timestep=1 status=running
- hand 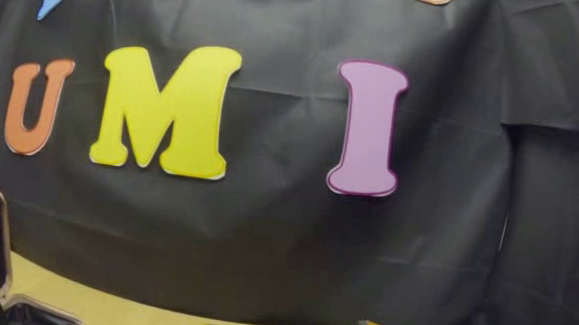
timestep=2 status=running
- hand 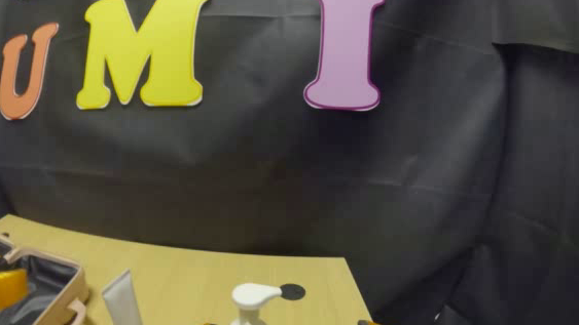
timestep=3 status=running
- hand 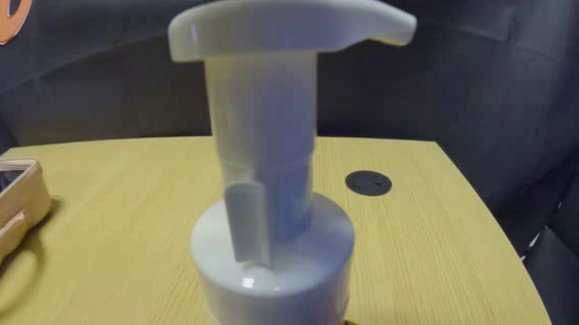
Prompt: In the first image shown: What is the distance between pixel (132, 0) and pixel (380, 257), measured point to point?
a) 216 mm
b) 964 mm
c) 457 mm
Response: b)

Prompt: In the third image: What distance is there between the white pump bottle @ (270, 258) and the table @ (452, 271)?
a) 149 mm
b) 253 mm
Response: b)

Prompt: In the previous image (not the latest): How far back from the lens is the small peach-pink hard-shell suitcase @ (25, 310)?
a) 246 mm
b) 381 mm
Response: b)

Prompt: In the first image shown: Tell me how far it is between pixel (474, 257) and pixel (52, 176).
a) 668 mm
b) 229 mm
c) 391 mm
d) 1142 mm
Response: d)

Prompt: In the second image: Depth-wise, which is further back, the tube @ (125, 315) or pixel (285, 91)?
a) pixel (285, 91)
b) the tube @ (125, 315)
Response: a)

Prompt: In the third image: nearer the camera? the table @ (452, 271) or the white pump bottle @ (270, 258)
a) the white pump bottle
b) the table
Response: a)

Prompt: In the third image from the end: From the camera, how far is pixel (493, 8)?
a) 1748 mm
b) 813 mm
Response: b)

